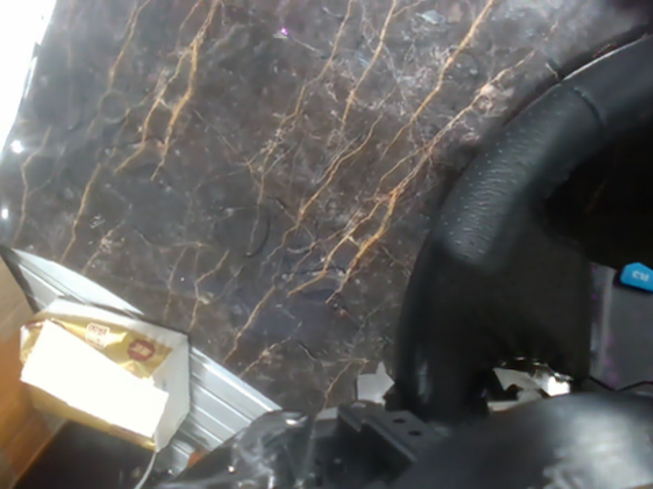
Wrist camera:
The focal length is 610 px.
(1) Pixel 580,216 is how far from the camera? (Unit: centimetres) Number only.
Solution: 34.3
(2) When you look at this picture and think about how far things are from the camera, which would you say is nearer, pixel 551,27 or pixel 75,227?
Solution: pixel 551,27
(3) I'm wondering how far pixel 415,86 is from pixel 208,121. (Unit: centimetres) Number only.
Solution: 13.3
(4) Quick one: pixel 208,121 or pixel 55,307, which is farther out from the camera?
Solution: pixel 55,307
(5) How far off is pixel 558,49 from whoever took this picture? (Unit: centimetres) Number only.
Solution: 30.9
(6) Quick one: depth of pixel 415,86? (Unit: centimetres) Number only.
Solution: 34.0
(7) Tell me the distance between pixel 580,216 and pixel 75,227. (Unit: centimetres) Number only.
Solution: 35.1
